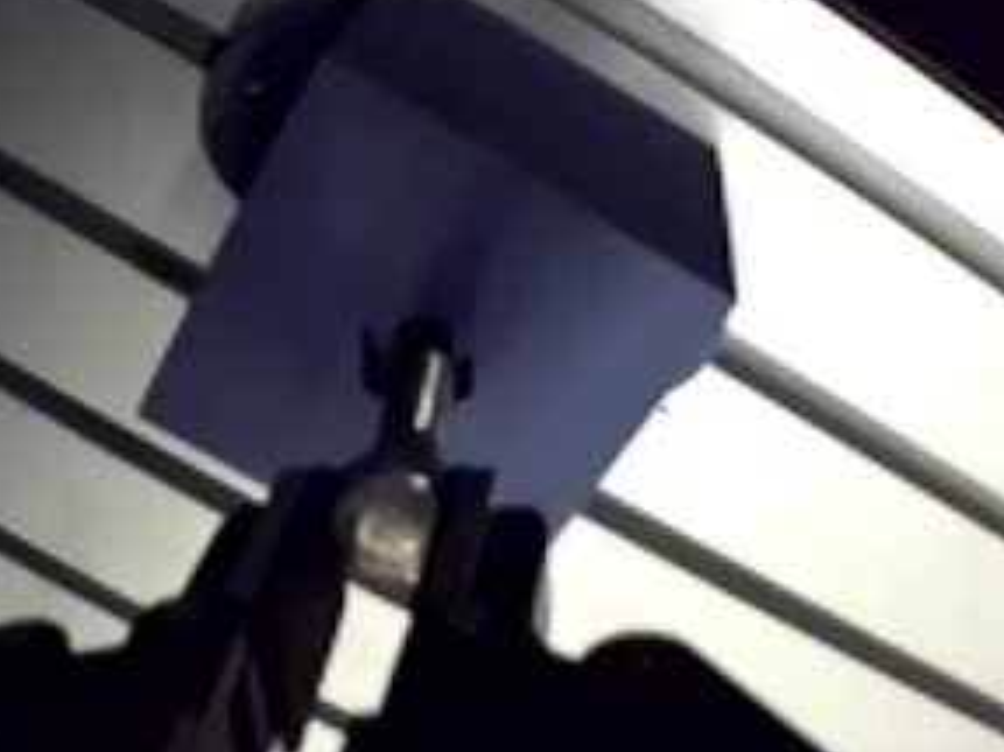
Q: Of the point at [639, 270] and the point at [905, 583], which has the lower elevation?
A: The point at [905, 583]
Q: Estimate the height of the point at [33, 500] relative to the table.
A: Around 0.000 meters
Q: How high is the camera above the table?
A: Around 0.257 meters
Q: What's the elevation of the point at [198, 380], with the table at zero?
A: Around 0.070 meters
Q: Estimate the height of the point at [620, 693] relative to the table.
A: Around 0.164 meters
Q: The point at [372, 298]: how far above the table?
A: Around 0.070 meters
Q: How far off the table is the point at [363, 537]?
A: Around 0.120 meters
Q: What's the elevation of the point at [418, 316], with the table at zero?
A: Around 0.071 meters
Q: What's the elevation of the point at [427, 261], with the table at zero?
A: Around 0.070 meters
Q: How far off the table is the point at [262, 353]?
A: Around 0.070 meters
